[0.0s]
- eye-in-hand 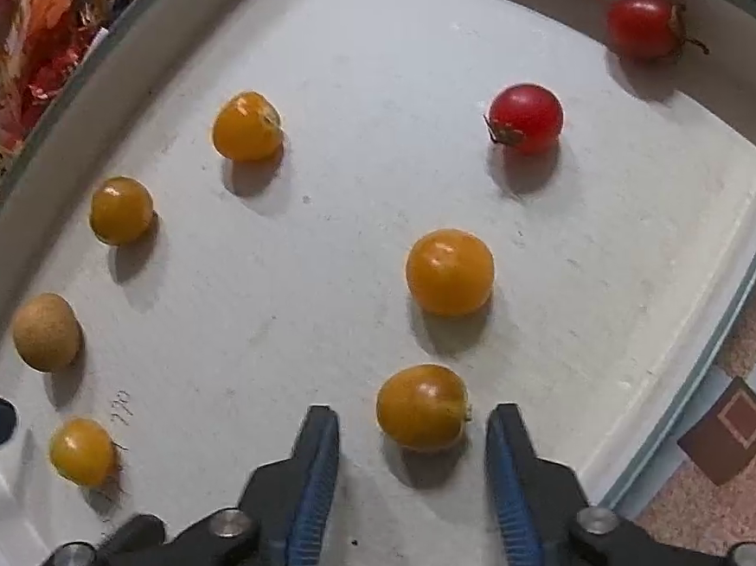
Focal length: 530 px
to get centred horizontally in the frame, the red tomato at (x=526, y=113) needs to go left.
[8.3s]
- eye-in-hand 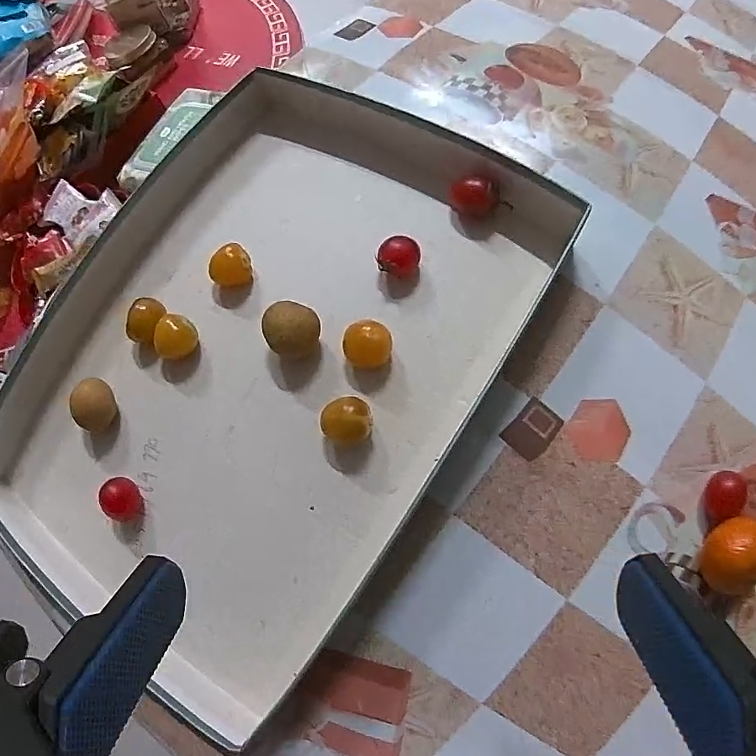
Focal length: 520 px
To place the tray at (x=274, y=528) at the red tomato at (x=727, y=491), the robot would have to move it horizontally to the right in the image.
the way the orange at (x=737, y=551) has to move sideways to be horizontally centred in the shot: left.
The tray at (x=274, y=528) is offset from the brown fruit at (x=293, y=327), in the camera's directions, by 0.4 inches to the left, 3.5 inches down and 0.2 inches forward.
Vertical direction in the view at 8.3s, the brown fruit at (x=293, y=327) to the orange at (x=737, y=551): down.
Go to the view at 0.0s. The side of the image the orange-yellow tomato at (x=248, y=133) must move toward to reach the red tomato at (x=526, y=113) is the right.
